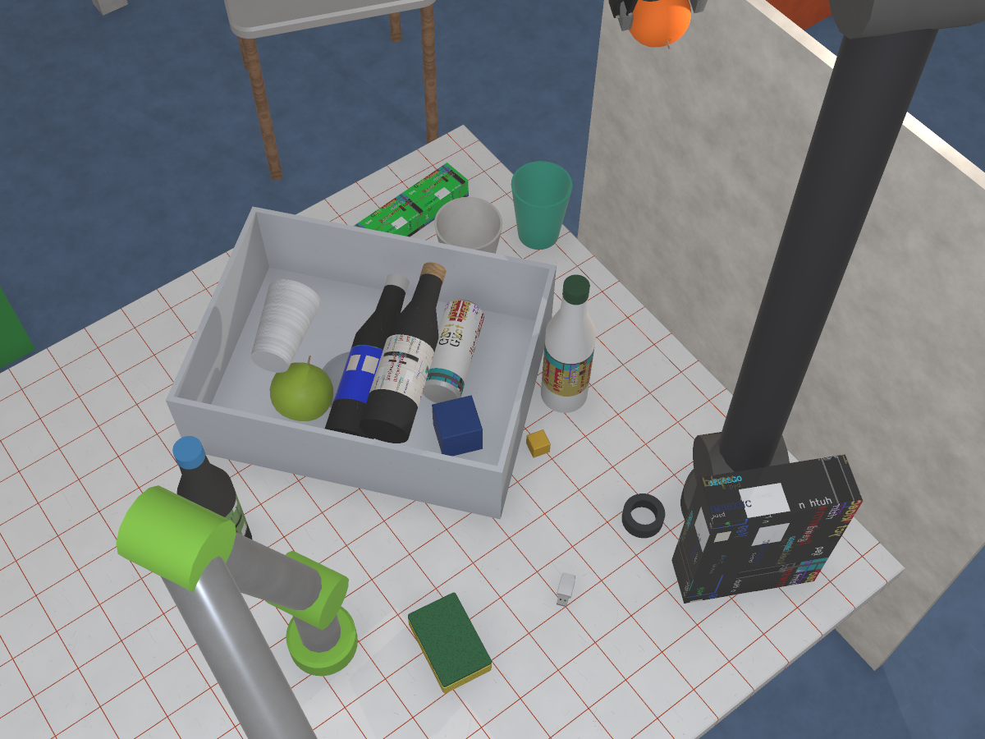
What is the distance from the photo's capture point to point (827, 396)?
1.867 metres

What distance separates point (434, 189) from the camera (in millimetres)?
1678

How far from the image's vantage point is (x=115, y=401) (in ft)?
5.011

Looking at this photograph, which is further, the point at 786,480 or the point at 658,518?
the point at 658,518

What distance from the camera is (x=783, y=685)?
219.0cm

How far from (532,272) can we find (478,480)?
0.962ft

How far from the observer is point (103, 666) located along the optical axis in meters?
1.342

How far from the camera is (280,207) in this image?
2.783m

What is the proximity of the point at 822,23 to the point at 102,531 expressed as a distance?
2424 mm

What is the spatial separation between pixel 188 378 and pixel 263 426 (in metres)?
0.119

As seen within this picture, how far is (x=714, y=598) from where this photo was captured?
1392 mm

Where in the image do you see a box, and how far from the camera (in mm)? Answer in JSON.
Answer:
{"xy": [418, 203], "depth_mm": 1664}

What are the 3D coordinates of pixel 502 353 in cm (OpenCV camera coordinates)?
(1.3, -2.1, 157.0)

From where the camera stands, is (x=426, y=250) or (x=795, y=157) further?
(x=795, y=157)

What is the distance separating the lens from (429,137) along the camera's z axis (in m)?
2.856

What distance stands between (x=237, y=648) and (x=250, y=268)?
77.0 cm

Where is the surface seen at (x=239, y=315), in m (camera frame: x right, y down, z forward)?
(-0.329, -0.070, 1.560)

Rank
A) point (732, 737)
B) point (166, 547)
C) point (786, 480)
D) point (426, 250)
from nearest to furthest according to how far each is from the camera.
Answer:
1. point (166, 547)
2. point (786, 480)
3. point (426, 250)
4. point (732, 737)

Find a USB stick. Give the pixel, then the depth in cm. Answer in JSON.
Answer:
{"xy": [565, 589], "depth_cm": 138.9}
